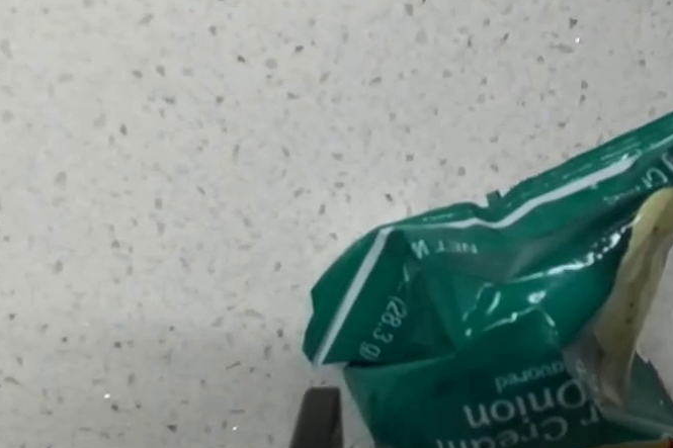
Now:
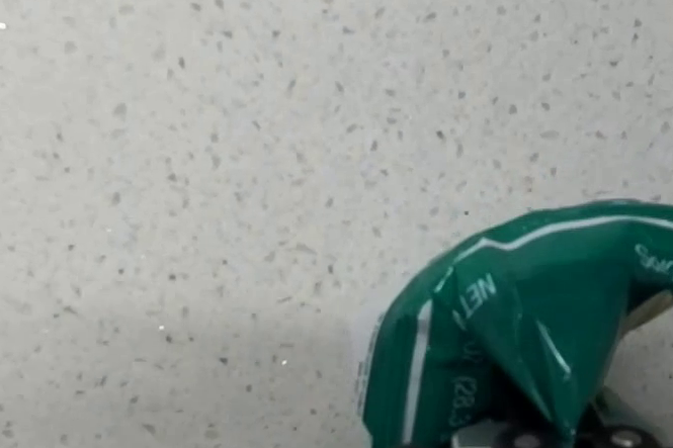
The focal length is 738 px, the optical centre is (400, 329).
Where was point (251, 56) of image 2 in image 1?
[194, 123]
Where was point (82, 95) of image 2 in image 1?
[20, 164]
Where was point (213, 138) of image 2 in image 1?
[156, 205]
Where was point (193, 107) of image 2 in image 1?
[136, 175]
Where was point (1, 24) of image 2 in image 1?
out of view
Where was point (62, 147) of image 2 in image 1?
[0, 216]
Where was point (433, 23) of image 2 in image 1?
[378, 89]
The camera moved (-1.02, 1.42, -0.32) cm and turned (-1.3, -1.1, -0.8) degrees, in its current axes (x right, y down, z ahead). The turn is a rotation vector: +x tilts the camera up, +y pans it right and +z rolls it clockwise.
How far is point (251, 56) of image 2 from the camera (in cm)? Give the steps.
Match in image 1: (194, 123)
Lens distortion: small
With the camera's turn undone = (194, 123) rotated by (1.3, 1.1, 0.8) degrees = (211, 103)
Parallax in y = 103 − 56 = 47 px
Pixels from centre = 103 − 329 = -226 px
Depth = (focal length × move down − pixels from centre × move ahead) ÷ parallax = (738 × 1.42 − (-226) × (-0.32)) ÷ 47 = (1047.96 − 72.32) ÷ 47 = 975.64 ÷ 47 = 20.8 cm
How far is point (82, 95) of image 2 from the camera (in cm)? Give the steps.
Match in image 1: (20, 164)
Lens distortion: small
With the camera's turn undone = (20, 164) rotated by (1.3, 1.1, 0.8) degrees = (38, 143)
Parallax in y = 143 − 95 = 48 px
Pixels from centre = 143 − 329 = -186 px
Depth = (focal length × move down − pixels from centre × move ahead) ÷ parallax = (738 × 1.42 − (-186) × (-0.32)) ÷ 48 = (1047.96 − 59.52) ÷ 48 = 988.44 ÷ 48 = 20.6 cm
